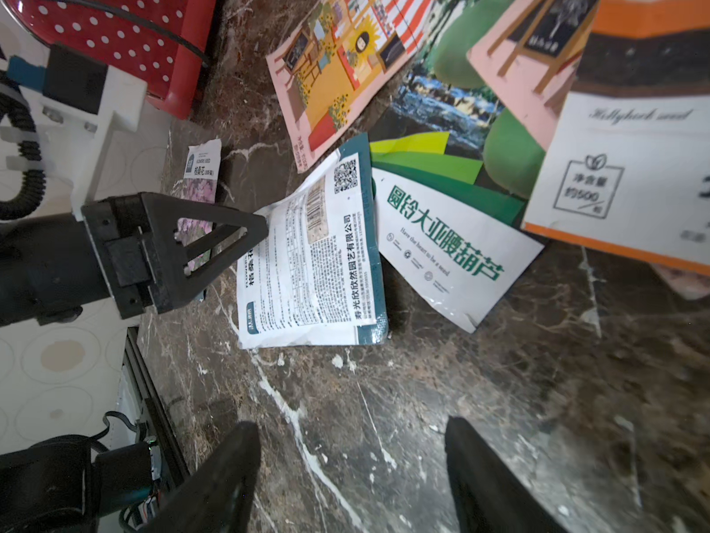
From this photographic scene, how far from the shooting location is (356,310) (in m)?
0.17

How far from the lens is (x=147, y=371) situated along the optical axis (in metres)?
0.49

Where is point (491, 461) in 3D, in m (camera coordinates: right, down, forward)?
(0.033, 0.044, 0.073)

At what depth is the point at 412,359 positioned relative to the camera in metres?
0.15

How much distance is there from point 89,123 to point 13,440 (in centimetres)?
66.9

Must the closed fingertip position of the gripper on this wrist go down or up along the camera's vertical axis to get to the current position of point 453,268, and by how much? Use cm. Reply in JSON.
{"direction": "up", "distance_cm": 4.9}

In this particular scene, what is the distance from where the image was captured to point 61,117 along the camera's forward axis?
16.8 cm

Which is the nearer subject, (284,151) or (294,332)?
(294,332)

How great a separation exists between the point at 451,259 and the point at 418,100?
79 millimetres

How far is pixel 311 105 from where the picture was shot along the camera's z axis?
0.22 meters

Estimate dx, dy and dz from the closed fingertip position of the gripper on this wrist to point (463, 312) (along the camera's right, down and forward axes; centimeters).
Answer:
(4.8, -3.2, 3.5)

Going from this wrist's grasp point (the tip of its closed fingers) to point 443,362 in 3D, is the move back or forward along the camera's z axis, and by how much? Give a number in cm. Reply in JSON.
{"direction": "forward", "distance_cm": 4.4}

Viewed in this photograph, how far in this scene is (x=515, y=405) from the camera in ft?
0.39

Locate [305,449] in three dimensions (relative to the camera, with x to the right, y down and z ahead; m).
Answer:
(-0.034, 0.115, 0.201)

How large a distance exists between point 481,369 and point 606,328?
0.150 feet

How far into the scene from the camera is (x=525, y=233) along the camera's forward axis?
115mm

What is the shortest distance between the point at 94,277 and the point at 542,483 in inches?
9.84

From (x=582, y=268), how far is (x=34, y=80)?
0.28m

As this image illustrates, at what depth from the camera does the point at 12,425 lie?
51.1cm

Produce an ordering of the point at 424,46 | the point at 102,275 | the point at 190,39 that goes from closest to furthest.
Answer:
the point at 424,46 < the point at 102,275 < the point at 190,39

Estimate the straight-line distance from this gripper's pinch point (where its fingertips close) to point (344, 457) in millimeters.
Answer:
98

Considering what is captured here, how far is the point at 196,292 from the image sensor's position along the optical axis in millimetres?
196

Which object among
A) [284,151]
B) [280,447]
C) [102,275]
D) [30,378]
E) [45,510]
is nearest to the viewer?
[102,275]

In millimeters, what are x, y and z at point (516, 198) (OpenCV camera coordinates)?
(63, -25, 117)

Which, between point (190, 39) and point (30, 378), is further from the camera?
point (30, 378)

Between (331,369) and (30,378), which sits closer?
(331,369)

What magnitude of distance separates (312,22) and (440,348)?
23.5 centimetres
